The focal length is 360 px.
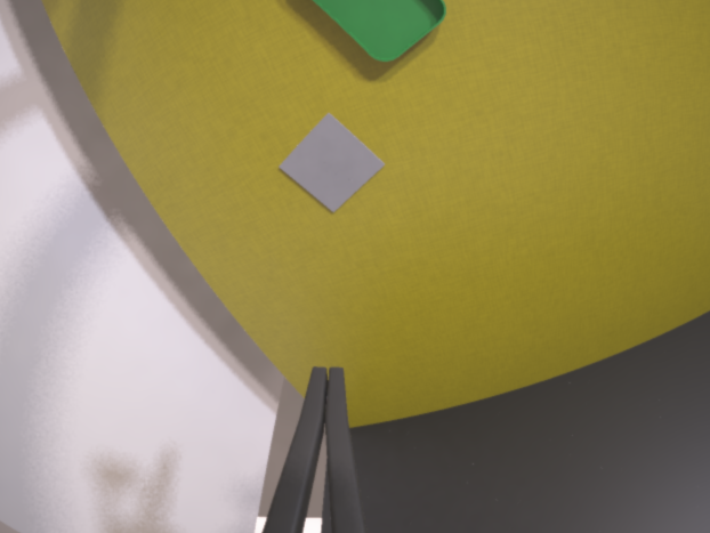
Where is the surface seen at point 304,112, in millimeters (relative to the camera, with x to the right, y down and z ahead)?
(-52, -156, 339)

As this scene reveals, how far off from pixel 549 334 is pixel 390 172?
373 mm

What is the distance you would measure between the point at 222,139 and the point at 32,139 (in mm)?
353

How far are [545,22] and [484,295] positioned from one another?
0.348 metres

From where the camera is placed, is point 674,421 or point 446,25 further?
point 674,421

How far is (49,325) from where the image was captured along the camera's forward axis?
0.356 m

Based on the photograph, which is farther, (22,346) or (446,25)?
(22,346)

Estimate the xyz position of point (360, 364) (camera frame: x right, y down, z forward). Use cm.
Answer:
(0.8, 15.7, 56.2)

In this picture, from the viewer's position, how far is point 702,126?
0.962 feet

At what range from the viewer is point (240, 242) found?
434mm

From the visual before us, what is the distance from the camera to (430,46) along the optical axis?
29.4 cm

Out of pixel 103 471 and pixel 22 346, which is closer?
pixel 22 346

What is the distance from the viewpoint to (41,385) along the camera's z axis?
0.317 meters

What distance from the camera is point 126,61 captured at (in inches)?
11.69

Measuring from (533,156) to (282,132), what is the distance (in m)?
0.274

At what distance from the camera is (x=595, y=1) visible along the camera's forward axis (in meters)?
0.241

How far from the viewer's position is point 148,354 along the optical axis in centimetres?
52.0
